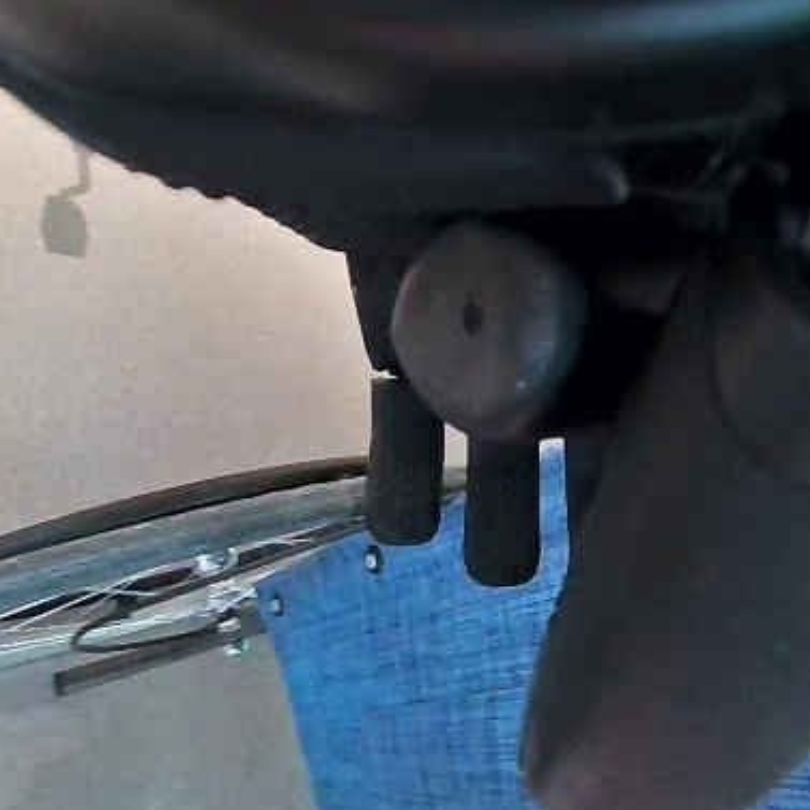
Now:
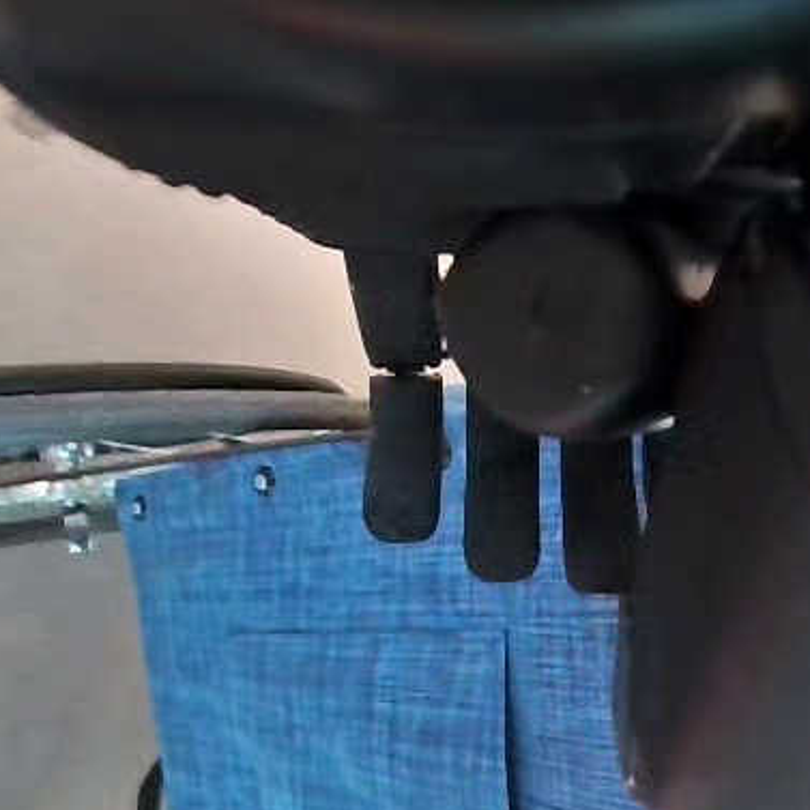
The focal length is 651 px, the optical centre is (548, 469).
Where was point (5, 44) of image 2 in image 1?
on the gripper
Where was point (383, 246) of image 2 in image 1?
on the gripper
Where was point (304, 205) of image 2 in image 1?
on the gripper
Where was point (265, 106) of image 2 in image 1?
on the gripper
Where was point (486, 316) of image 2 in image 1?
on the gripper
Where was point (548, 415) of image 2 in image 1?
on the gripper
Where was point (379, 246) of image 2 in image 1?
on the gripper
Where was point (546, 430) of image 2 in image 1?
on the gripper
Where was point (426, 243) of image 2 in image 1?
on the gripper
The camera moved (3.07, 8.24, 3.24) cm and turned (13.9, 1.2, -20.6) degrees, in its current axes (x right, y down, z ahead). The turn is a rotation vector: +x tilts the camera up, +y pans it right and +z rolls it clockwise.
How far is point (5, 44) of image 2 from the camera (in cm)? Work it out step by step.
In image 1: it moves with the camera, so can't triangulate
Depth ~ 4.4 cm
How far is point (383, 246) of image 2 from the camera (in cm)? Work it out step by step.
In image 1: it moves with the camera, so can't triangulate
Depth ~ 6.9 cm
